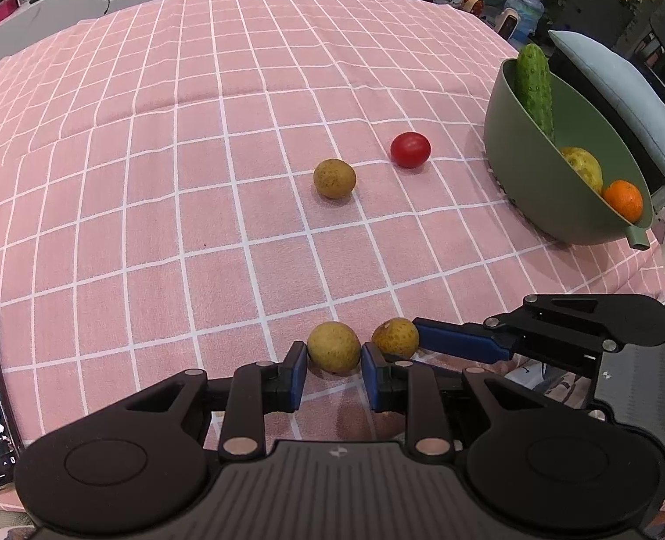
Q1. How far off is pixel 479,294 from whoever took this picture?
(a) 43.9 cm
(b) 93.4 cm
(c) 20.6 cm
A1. (c) 20.6 cm

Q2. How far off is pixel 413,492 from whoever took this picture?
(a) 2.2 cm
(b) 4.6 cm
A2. (b) 4.6 cm

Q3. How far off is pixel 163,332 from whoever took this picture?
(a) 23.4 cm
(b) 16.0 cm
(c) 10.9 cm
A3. (b) 16.0 cm

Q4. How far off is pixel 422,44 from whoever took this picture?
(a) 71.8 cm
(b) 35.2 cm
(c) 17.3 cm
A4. (b) 35.2 cm

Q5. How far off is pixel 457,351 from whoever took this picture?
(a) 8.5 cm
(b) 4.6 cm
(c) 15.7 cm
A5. (c) 15.7 cm

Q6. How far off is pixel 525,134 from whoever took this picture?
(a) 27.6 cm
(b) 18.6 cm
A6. (b) 18.6 cm

